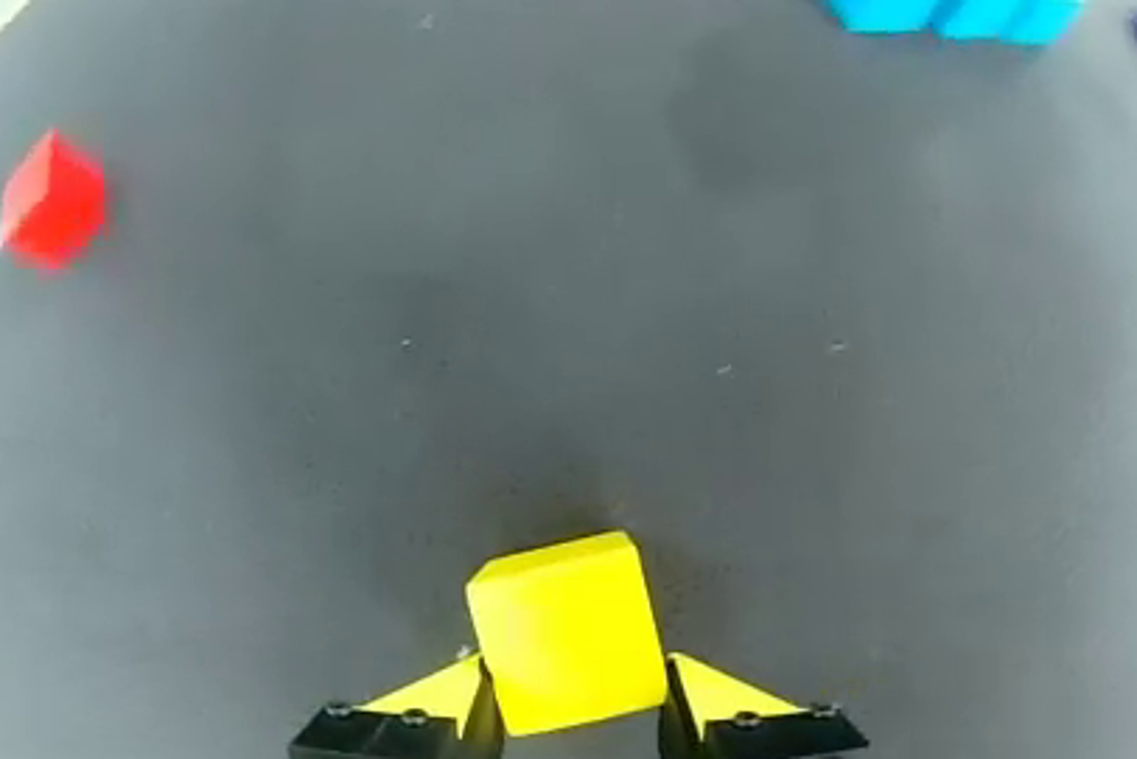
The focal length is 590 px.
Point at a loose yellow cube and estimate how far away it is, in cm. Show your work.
Pixel: (558, 631)
Edges: (481, 655), (653, 616)
Size in the image = √((653 - 481)² + (655 - 616)²) = 176 px
Physical size ≈ 3.0 cm
Depth = focal length · physical size / size in the image = 590 · 3.0 / 176 = 10.1 cm
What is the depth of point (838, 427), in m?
0.12
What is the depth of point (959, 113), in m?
0.13
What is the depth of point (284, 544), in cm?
12.8
